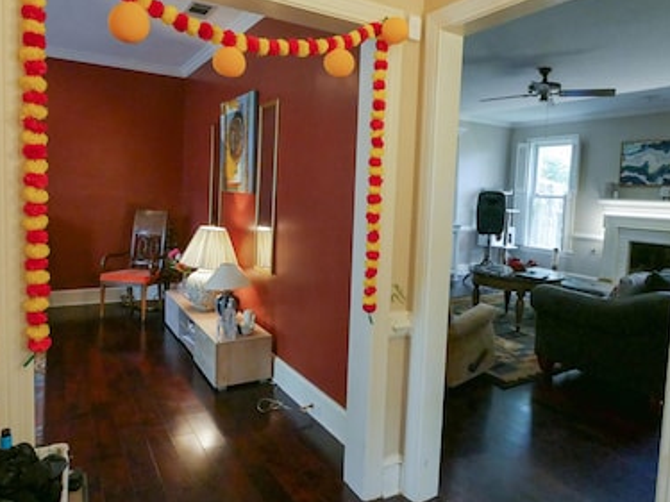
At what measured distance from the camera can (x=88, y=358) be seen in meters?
3.82

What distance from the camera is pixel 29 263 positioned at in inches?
55.7

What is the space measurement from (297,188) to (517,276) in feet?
10.0

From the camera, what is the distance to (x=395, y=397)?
229 centimetres

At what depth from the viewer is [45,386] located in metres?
3.26

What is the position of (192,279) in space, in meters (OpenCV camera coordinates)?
(-1.15, 0.22, 3.88)

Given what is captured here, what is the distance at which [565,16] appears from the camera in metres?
3.31

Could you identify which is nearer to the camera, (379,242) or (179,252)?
(379,242)

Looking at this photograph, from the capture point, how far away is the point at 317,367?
2.99 meters

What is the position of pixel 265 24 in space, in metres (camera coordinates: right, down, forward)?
(-0.49, -1.61, 3.32)

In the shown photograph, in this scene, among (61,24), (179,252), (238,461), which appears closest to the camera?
(238,461)

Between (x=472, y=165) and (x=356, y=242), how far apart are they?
6477 millimetres

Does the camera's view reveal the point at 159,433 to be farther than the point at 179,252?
No

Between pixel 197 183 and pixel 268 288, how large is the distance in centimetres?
224

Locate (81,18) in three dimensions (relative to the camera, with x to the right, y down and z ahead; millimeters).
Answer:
(-2126, -1951, 3931)

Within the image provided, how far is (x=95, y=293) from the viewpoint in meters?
5.44

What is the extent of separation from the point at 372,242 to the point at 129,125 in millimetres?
4356

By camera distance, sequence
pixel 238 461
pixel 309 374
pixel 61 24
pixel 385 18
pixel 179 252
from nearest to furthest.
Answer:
pixel 385 18 → pixel 238 461 → pixel 309 374 → pixel 61 24 → pixel 179 252

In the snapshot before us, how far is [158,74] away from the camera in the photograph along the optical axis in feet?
18.0

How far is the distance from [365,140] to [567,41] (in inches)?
109

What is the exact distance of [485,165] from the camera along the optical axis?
27.1 feet

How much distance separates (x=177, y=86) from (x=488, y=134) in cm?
524
